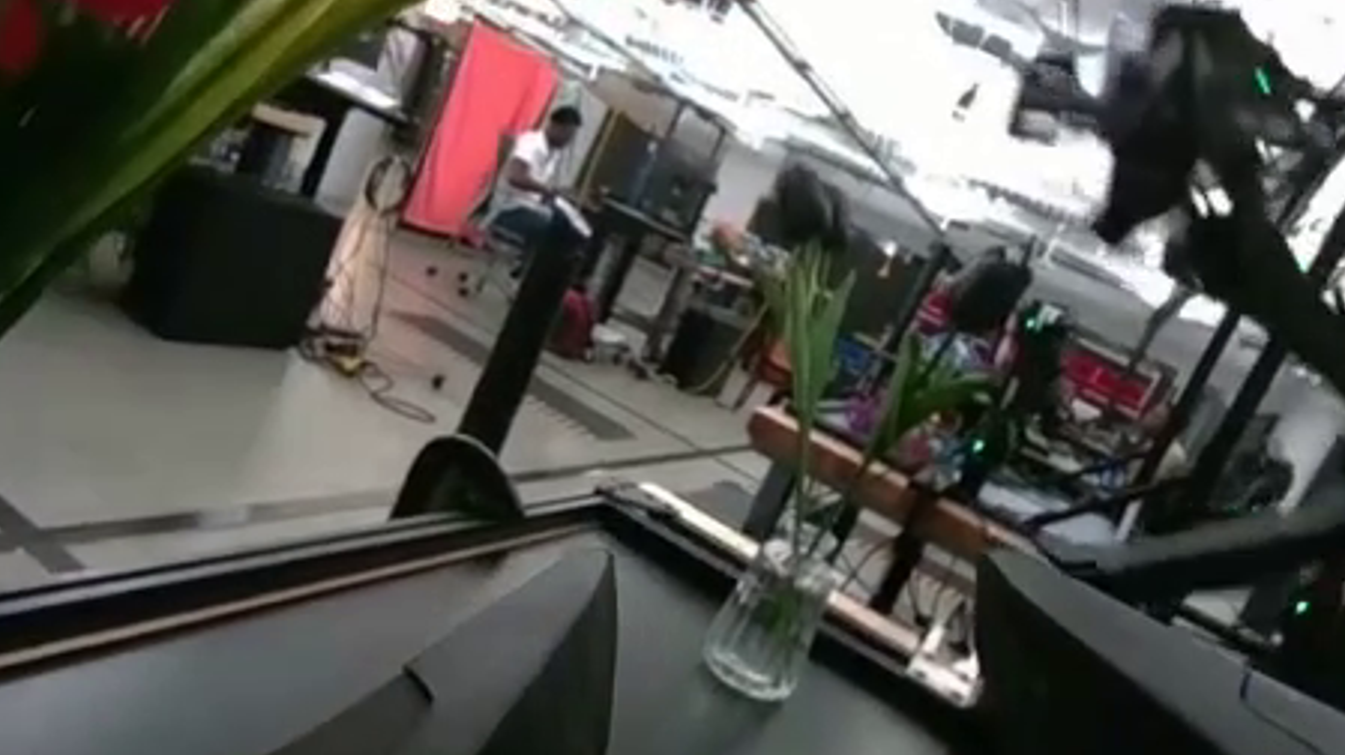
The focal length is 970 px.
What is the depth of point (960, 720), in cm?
71.5
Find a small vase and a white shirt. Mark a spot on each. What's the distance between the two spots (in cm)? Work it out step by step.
Small vase: at (762, 630), depth ≈ 64.2 cm
White shirt: at (537, 154), depth ≈ 565.4 cm
Difference in the image plane ≈ 205.2 cm
Depth difference = 565.4 − 64.2 = 501.2 cm
Distance = √(difference in the image plane² + depth difference²) = √(205.2² + 501.2²) = 541.6 cm
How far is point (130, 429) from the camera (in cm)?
255.8
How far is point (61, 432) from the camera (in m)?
2.378
